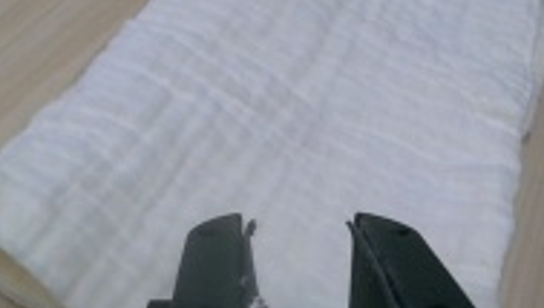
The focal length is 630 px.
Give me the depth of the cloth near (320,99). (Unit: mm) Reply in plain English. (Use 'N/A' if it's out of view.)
Its depth is about 227 millimetres.
